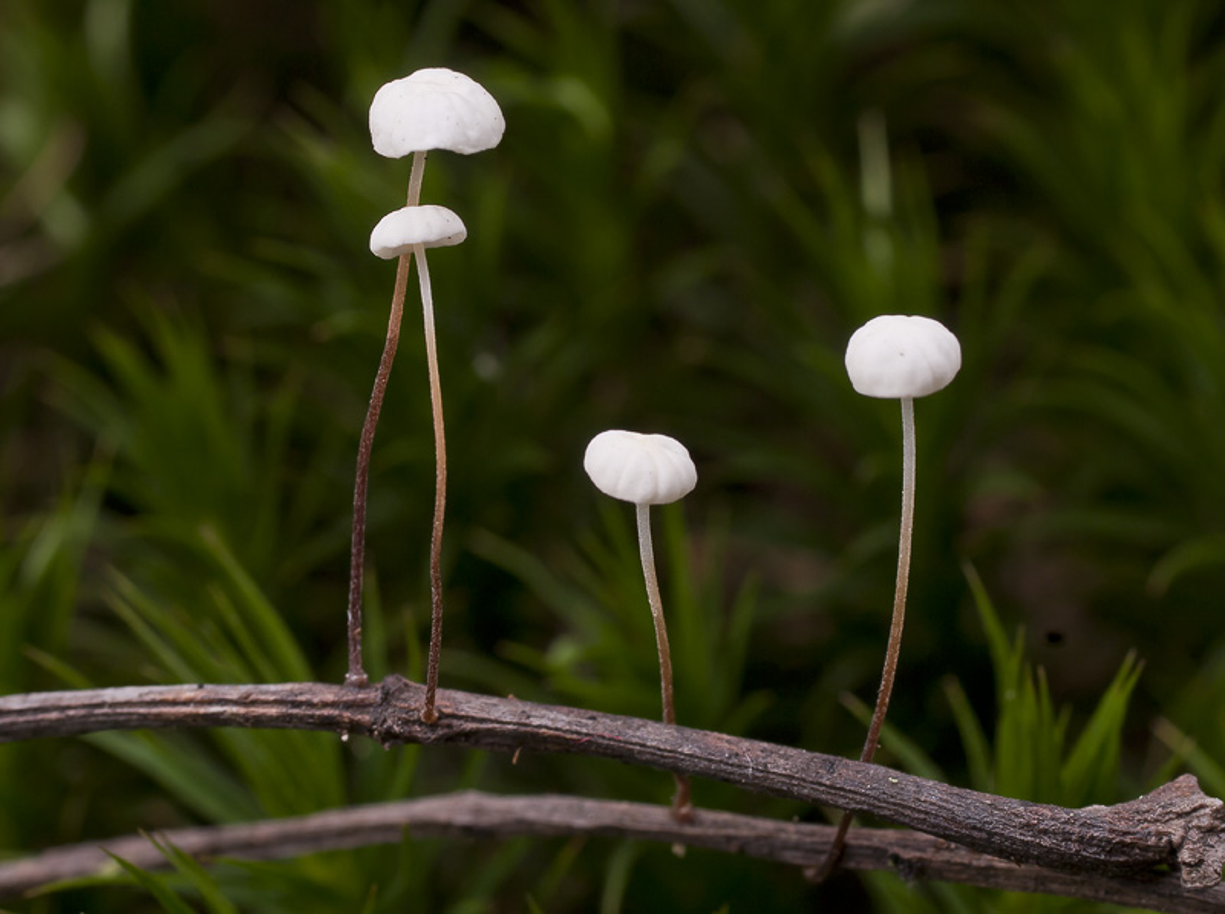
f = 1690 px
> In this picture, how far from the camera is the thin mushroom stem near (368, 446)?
The z-distance from the camera to the thin mushroom stem near (368, 446) is 117mm.
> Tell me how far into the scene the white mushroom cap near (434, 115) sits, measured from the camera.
From the lens, the white mushroom cap near (434, 115) is about 106mm away.
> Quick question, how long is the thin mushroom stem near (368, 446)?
The overall length of the thin mushroom stem near (368, 446) works out to 36mm.
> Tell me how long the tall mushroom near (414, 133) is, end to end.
The overall length of the tall mushroom near (414, 133) works out to 41mm.
